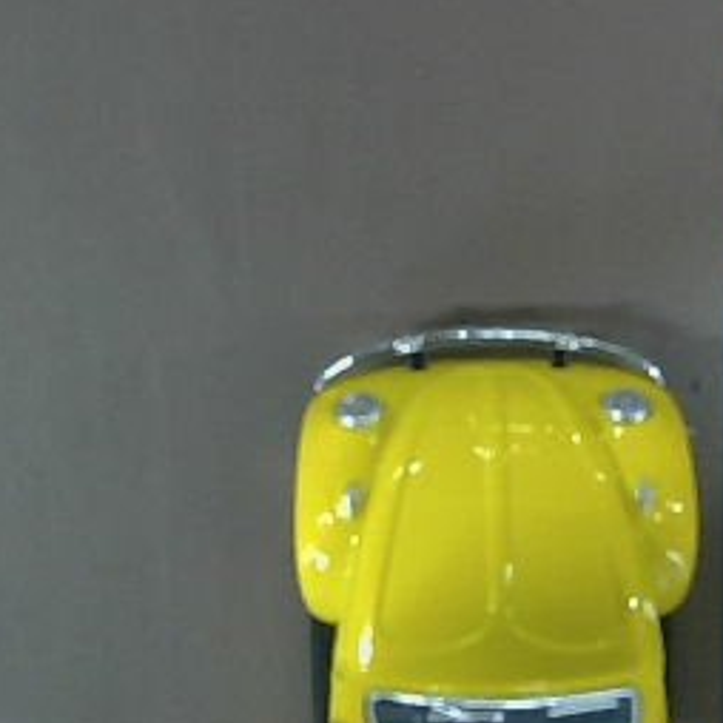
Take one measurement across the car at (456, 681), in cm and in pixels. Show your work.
True span: about 3.6 cm
Endpoints: (328, 681), (664, 681)
Span in pixels = 664 - 328 = 336 px
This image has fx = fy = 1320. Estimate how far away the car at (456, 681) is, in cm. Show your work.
Depth = focal length * true span / span in pixels = 1320 * 3.6 / 336 = 14.1 cm
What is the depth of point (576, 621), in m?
0.140
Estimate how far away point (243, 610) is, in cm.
17.8
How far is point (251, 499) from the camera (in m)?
0.176
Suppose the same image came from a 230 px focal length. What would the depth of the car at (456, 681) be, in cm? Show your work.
Depth = focal length * true span / span in pixels = 230 * 3.6 / 336 = 2.5 cm
